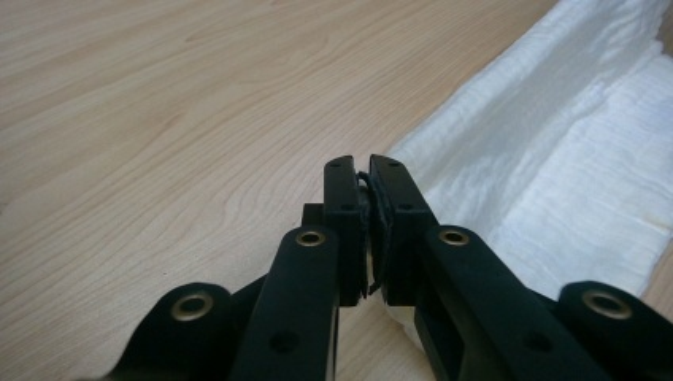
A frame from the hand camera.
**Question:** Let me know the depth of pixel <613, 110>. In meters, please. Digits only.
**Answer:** 0.224

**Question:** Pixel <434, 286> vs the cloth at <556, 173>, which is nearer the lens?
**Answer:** pixel <434, 286>

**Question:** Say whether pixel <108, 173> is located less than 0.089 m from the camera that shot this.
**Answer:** No

